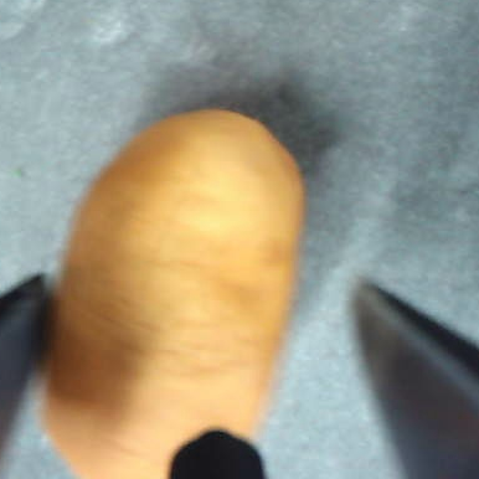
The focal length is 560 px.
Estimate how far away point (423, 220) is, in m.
0.160
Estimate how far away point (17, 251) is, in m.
0.171
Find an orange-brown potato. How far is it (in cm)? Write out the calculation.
Position in the image: (176, 289)
Opposite edges: (61, 278), (286, 317)
Size in pixels = √((286 - 61)² + (317 - 278)²) = 228 px
Real size ≈ 4.9 cm
Depth = focal length × real size / size in pixels = 560 × 4.9 / 228 = 12.0 cm
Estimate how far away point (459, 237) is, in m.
0.160
